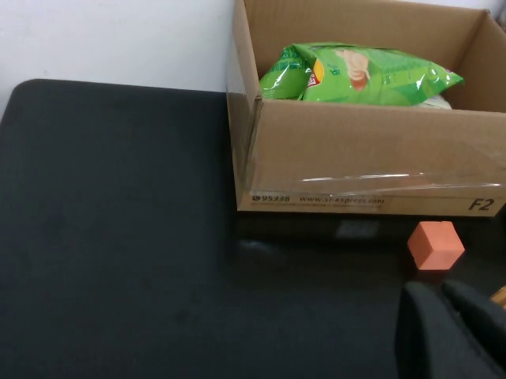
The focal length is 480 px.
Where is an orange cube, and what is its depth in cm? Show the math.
Pixel: (435, 245)
Edge pixels: (436, 221), (436, 270)
Apparent size = 270 - 221 = 49 px
Real size ~ 5.2 cm
Distance = focal length * real size / apparent size = 480 * 5.2 / 49 = 50.9 cm
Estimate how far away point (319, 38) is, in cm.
59.8
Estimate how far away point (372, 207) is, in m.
0.529
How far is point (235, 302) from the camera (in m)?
0.442
